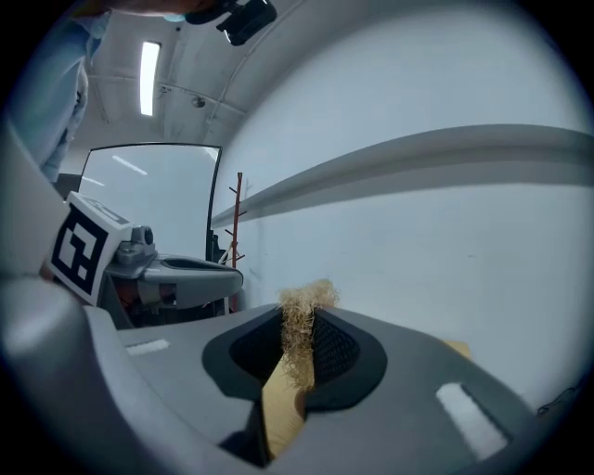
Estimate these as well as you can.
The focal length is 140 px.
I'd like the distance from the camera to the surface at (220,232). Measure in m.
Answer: 2.124 m.
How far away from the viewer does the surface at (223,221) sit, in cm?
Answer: 206.3 cm.
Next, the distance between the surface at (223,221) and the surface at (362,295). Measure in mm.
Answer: 2167 mm.
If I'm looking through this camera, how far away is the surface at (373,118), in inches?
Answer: 16.3 in.
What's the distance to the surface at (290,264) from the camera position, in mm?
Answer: 912 mm.
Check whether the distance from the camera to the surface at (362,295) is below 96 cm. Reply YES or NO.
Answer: YES.
